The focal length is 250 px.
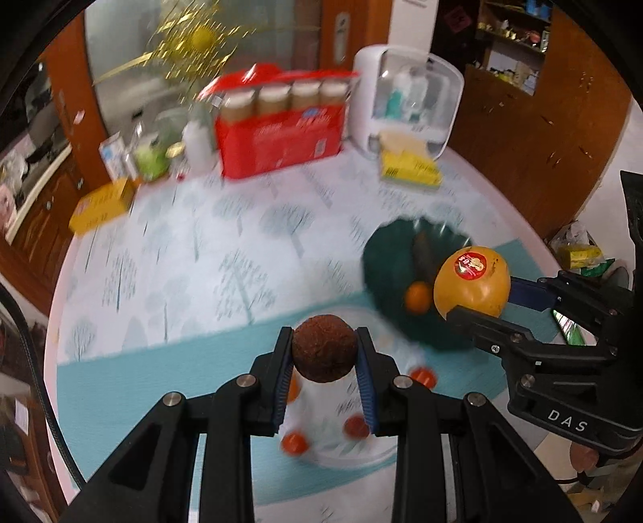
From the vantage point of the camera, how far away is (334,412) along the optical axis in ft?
0.818

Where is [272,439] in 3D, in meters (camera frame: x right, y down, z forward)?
(-0.053, 0.186, 0.227)

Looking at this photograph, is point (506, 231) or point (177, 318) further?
point (506, 231)

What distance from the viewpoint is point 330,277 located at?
0.354m

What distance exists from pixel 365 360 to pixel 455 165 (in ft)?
2.329

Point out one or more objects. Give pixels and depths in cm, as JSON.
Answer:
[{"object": "small round brown fruit", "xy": [323, 348], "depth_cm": 10.0}]

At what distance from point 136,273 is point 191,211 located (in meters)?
0.162

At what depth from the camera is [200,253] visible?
0.367 meters

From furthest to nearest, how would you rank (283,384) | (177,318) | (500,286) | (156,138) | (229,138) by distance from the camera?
(156,138) > (229,138) > (177,318) > (500,286) > (283,384)

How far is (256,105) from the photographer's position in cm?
36.4

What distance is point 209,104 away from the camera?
32.3 centimetres

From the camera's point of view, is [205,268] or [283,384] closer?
[283,384]

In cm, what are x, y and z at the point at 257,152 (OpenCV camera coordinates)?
(-12.3, -23.6, 43.5)

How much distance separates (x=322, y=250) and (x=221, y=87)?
339 mm

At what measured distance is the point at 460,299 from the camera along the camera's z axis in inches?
4.92

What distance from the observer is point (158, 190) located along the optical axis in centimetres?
46.9

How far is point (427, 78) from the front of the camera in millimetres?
458

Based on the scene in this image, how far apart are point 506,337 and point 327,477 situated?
0.780ft
